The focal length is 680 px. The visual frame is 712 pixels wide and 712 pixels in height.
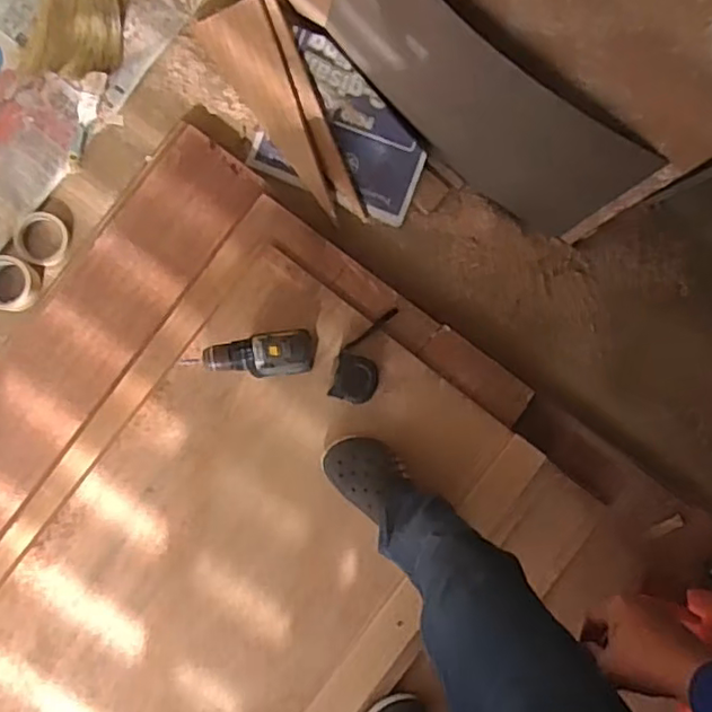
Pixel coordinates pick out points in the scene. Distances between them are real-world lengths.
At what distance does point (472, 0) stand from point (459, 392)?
2.103 feet

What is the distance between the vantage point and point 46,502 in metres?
1.22

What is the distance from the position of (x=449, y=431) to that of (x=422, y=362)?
0.14 m

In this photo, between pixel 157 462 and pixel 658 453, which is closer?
pixel 157 462

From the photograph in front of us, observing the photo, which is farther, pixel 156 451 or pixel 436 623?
pixel 156 451

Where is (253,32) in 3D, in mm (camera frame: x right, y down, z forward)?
(-182, -573, 1208)

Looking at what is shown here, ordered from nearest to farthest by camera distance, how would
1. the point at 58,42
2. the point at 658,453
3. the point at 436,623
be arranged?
1. the point at 436,623
2. the point at 58,42
3. the point at 658,453

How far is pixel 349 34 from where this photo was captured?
1.22 metres

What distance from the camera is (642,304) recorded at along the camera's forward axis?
1345mm

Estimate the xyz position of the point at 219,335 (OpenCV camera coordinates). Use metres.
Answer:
(-0.250, -0.037, 1.245)

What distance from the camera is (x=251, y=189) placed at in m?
1.25

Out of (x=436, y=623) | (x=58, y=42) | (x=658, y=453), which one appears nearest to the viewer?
(x=436, y=623)

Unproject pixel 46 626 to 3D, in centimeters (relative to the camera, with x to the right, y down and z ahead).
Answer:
(-55.6, 48.7, 121.4)

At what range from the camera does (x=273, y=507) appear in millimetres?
1261

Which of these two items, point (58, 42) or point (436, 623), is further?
point (58, 42)

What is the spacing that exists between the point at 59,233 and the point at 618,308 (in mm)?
1074

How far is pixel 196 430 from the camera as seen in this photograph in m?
1.24

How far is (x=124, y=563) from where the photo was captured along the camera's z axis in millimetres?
1225

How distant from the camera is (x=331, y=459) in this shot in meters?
1.21

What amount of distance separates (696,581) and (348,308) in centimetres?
88.2

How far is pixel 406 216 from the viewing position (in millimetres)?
1283

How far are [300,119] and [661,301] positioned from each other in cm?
78.5

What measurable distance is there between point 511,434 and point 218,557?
0.59 metres
